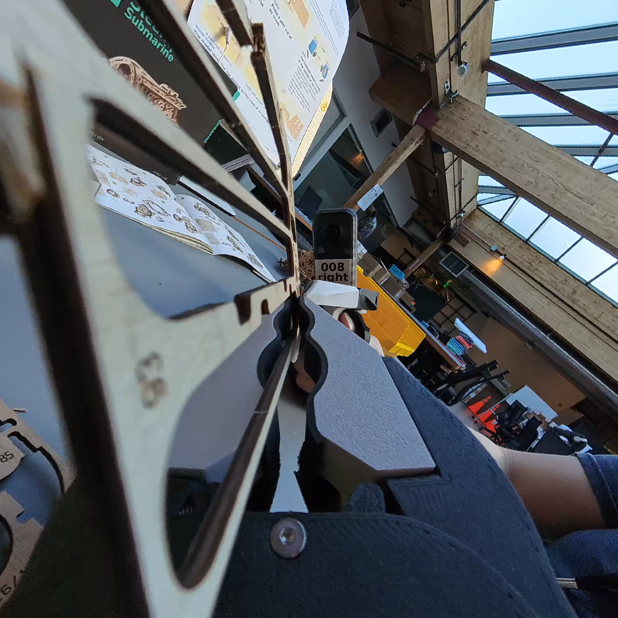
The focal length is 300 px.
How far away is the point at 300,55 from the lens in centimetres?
57.4

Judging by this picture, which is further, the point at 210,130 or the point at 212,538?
the point at 210,130

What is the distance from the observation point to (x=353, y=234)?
304 millimetres

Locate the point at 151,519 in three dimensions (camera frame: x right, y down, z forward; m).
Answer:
(-0.022, 0.030, 0.039)

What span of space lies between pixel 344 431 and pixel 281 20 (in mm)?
672

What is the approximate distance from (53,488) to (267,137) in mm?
618

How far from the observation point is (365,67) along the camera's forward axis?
5035 mm

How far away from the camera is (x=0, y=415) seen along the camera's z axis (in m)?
0.098

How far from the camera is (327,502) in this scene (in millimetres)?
180

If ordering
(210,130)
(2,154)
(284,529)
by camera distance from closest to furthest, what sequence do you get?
(2,154) < (284,529) < (210,130)

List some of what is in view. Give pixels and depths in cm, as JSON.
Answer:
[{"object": "black model box", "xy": [140, 55], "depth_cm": 35.1}, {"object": "open instruction booklet", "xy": [171, 210], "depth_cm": 37.2}, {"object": "propped instruction page", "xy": [296, 47], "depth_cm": 56.0}, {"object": "laser-cut wooden sheet", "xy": [125, 319], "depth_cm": 3.5}]

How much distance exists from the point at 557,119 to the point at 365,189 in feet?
11.056

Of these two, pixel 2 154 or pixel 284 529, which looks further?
pixel 284 529

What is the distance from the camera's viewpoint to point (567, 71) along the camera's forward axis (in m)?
4.773

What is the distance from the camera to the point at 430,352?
1.953 meters

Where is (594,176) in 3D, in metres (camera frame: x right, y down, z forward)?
(3.398, -1.552, 3.858)

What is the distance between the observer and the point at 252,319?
0.237 ft
